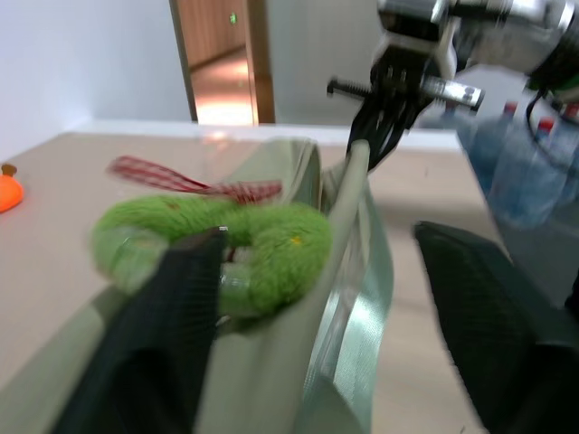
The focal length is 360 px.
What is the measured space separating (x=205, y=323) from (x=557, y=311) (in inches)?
2.68

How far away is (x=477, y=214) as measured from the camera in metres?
0.422

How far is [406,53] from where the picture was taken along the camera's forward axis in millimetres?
252

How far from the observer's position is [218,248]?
0.089 meters

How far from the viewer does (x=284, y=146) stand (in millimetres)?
224

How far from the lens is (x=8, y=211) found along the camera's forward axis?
18.20 inches

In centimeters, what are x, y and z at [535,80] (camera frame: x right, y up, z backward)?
(21.3, 12.2, -31.3)

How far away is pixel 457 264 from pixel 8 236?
0.504 metres

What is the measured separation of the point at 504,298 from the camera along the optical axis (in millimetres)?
64

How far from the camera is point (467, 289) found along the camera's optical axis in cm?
7.4

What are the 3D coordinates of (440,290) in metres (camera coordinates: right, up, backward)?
(0.036, -0.018, -0.088)

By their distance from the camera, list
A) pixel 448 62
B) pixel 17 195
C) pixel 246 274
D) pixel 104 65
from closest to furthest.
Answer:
pixel 246 274 < pixel 448 62 < pixel 17 195 < pixel 104 65

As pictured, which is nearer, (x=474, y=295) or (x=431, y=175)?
(x=474, y=295)

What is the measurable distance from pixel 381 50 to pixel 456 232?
0.218m

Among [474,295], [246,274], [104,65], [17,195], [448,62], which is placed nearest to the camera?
[474,295]

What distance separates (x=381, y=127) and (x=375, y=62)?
0.054m

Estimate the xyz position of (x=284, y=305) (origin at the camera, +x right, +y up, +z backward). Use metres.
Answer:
(-0.003, -0.027, -0.108)

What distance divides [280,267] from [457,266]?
0.049 m

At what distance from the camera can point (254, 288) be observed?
104mm

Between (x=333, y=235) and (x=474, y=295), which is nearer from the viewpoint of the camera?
(x=474, y=295)

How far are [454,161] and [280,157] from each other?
42.1 centimetres

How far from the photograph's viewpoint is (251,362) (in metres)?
0.097

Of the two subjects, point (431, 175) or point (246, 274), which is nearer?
point (246, 274)
